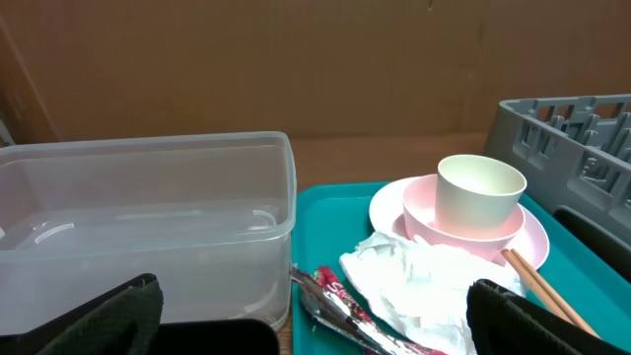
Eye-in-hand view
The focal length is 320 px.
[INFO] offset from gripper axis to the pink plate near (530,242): Right: 8.9in, down: 5.3in.
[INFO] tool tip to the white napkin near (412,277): 7.4in.
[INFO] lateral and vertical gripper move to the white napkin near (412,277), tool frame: Right: 3.1in, down: 4.5in.
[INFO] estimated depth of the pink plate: 13.2in.
